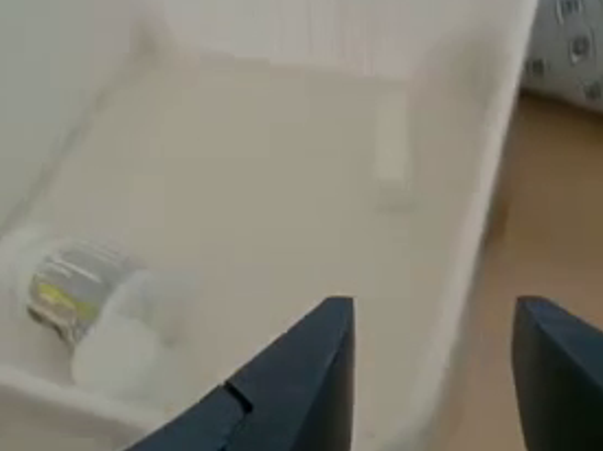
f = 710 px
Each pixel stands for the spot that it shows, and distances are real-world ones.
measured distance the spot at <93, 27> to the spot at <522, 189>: 11.8 inches.
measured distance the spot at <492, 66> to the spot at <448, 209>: 4.2 inches.
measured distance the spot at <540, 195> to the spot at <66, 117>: 12.2 inches.
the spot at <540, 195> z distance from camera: 17.5 inches.
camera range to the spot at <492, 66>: 18.0 inches.
